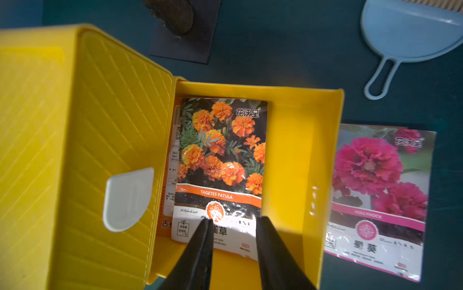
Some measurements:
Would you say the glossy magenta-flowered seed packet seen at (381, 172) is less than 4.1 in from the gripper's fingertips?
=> no
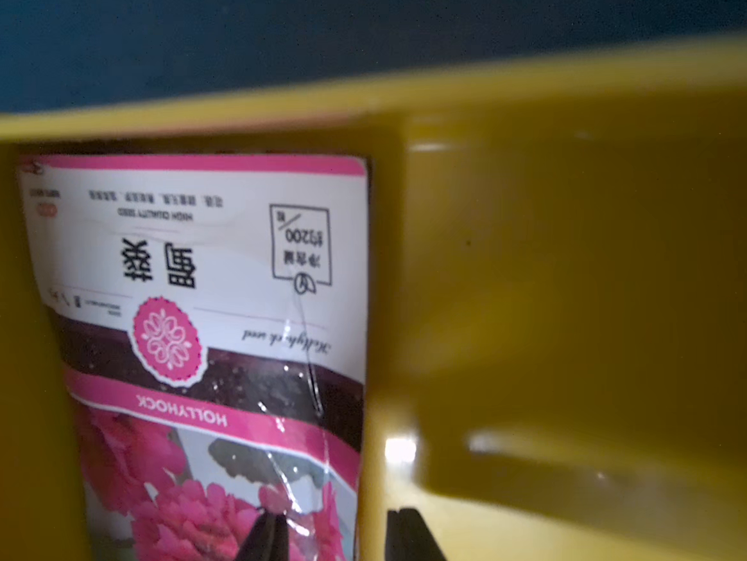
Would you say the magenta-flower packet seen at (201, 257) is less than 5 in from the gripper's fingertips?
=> yes
